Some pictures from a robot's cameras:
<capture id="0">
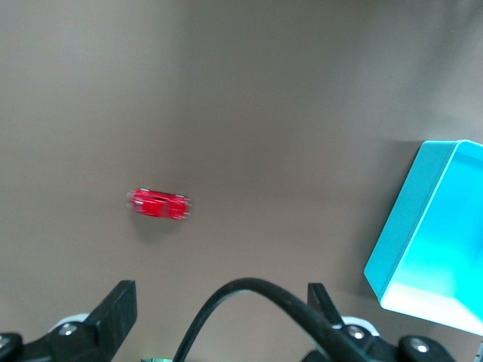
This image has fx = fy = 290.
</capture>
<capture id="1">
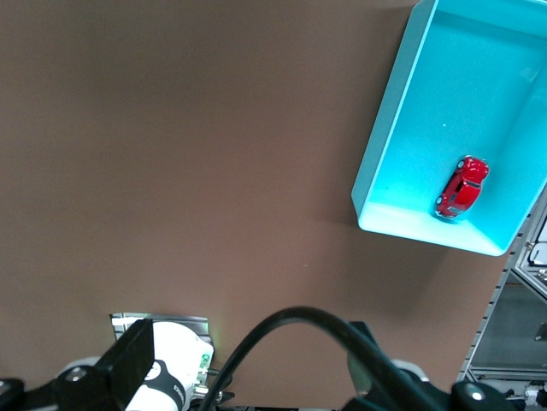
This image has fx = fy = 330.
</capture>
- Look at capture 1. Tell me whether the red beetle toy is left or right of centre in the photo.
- Right
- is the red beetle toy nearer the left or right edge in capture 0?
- Left
